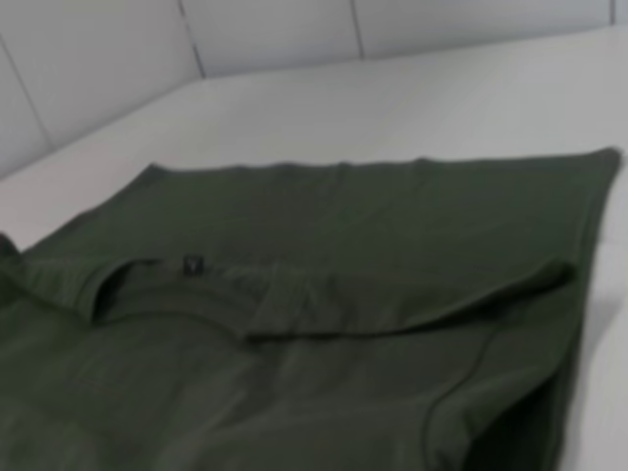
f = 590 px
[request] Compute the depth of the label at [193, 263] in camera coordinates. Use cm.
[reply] approximately 48.8 cm
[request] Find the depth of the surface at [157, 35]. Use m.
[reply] approximately 1.137 m
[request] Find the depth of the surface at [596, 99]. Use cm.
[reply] approximately 61.5 cm
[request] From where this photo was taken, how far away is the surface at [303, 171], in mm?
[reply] approximately 631 mm
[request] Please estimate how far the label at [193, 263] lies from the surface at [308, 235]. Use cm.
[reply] approximately 9.7 cm
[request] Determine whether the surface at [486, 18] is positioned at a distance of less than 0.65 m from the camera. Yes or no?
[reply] no
